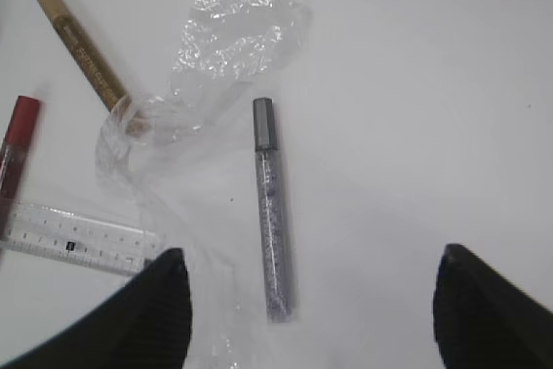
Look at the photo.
Aligning the claw with the crumpled plastic sheet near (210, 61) in the end effector's frame takes 6 cm to the left and 0 cm up.
The gap between the jaw tips and the silver glue pen near (270, 212) is about 16 cm.
The horizontal and vertical correction to target the gold glue pen near (83, 46) is 14 cm to the left and 1 cm up.
In the gripper's forward direction, the gap from the tips to the gold glue pen near (83, 46) measures 22 cm.
The remaining forward travel before the fingers are even with the crumpled plastic sheet is 21 cm.
